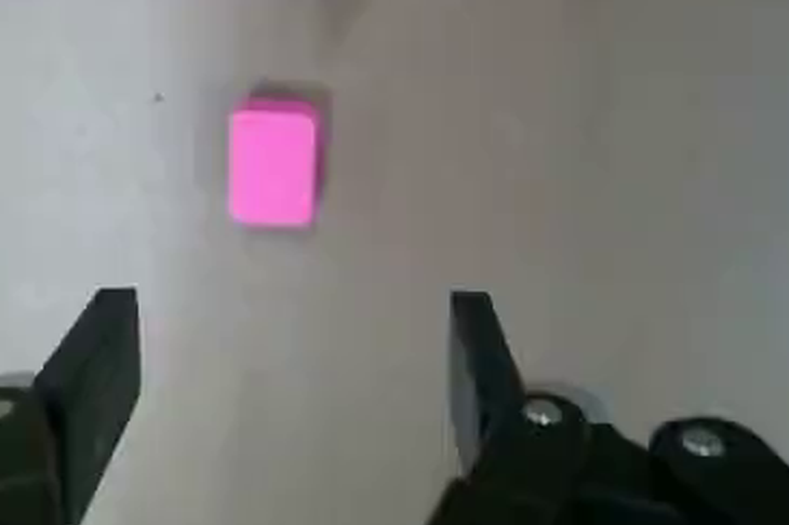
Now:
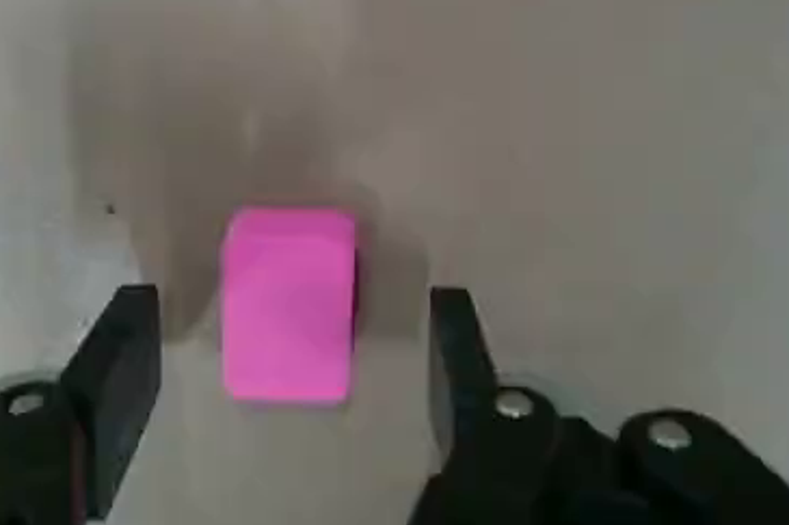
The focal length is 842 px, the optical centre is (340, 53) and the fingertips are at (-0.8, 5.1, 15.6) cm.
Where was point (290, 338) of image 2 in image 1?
[274, 182]
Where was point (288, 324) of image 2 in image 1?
[272, 168]
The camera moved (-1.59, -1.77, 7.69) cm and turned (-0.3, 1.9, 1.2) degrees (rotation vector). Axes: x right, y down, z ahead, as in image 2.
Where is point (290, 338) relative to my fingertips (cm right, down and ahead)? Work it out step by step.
Same point in image 1: (274, 182)
Lens distortion: small
Corrected for the turn = (274, 182) rotated by (0.3, -1.9, -1.2) degrees = (249, 180)
Parallax in y = 180 - 338 = -158 px
Pixels from centre = 180 - 53 = 127 px
Depth = (focal length * move down - pixels from centre * move ahead) / parallax = (842 * (-1.77) - 127 * 7.69) / (-158) = (-1490.34 - 976.63) / (-158) = -2466.97 / (-158) = 15.6 cm
Right of the camera = (x - centre x) * depth / focal length = (290 - 340) * 15.6 / 842 = -0.9 cm
Down from the camera = (y - centre y) * depth / focal length = (338 - 53) * 15.6 / 842 = 5.3 cm
From the fingertips = (right, down, depth) - fingertips = (-0.9, 5.3, 15.6) - (-0.8, 5.1, 15.6) = (-0.1, 0.2, 0.0) cm
Between the fingers? yes
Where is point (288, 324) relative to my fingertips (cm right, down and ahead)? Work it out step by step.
Same point in image 1: (272, 168)
Lens distortion: small
Corrected for the turn = (272, 168) rotated by (0.3, -1.9, -1.2) degrees = (246, 166)
Parallax in y = 166 - 324 = -158 px
Pixels from centre = 166 - 53 = 113 px
Depth = (focal length * move down - pixels from centre * move ahead) / parallax = (842 * (-1.77) - 113 * 7.69) / (-158) = (-1490.34 - 868.97) / (-158) = -2359.31 / (-158) = 14.9 cm
Right of the camera = (x - centre x) * depth / focal length = (288 - 340) * 14.9 / 842 = -0.9 cm
Down from the camera = (y - centre y) * depth / focal length = (324 - 53) * 14.9 / 842 = 4.8 cm
From the fingertips = (right, down, depth) - fingertips = (-0.9, 4.8, 14.9) - (-0.8, 5.1, 15.6) = (-0.1, -0.3, -0.7) cm
Between the fingers? yes
